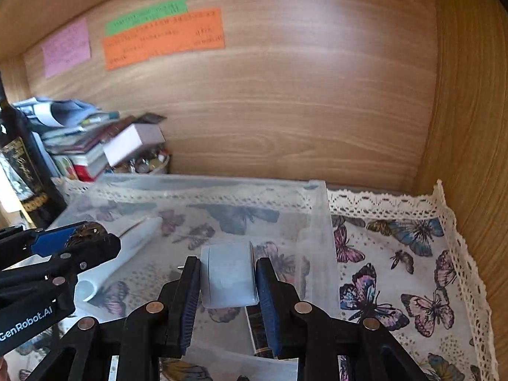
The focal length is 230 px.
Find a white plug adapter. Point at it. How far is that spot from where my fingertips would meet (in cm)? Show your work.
Where the fingertips would meet: at (228, 272), depth: about 12.9 cm
White plug adapter: at (228, 275), depth: about 10.7 cm
Ahead = object depth - fingertip depth = 10.7 - 12.9 = -2.2 cm
Right of the fingertips: about 0.0 cm
Down from the fingertips: about -0.5 cm
Total distance = sqrt(ahead^2 + right^2 + down^2) = sqrt((-2.2)^2 + 0.0^2 + (-0.5)^2) = 2.3 cm
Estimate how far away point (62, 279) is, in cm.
8.5
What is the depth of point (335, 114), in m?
0.28
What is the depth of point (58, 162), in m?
0.29
